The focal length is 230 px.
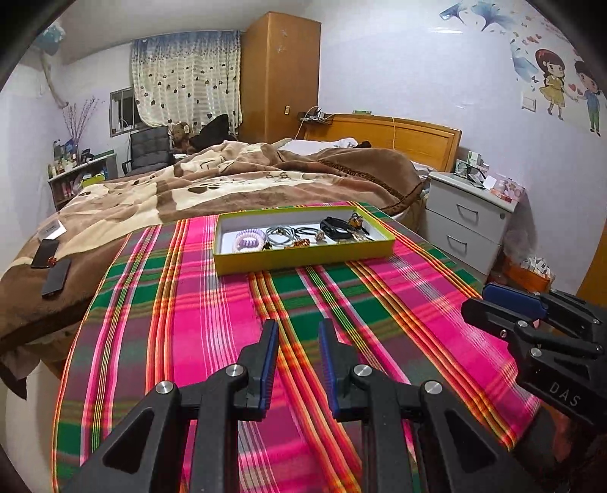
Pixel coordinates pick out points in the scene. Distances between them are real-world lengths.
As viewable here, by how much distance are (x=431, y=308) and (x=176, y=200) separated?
0.848m

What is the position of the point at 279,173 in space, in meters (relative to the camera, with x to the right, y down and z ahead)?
(-0.105, -0.444, 1.061)

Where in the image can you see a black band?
(334, 227)

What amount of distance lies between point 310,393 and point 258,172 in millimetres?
1061

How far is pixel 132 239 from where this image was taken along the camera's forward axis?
389 mm

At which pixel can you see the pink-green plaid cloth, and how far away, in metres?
[213,311], 0.251 metres

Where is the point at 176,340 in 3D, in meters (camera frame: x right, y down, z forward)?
(-0.130, 0.079, 0.210)

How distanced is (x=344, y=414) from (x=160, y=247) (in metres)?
0.413

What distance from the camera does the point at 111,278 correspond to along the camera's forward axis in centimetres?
28.2

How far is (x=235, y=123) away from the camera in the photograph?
2.247m

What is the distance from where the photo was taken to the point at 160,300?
257 mm

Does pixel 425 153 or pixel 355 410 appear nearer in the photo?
pixel 355 410

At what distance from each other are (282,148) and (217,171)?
2.834 ft

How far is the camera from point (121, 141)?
1.698 metres

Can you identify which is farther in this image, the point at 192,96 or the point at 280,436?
the point at 192,96

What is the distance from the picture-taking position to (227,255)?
0.964 ft

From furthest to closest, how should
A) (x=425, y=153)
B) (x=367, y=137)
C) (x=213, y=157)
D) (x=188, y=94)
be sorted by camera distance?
1. (x=188, y=94)
2. (x=367, y=137)
3. (x=213, y=157)
4. (x=425, y=153)

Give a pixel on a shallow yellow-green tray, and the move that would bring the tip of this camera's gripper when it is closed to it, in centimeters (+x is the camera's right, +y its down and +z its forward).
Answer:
[304, 259], offset (0.5, -4.3, 19.9)

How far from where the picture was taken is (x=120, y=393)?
5.64 inches

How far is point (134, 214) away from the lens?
63.6 centimetres
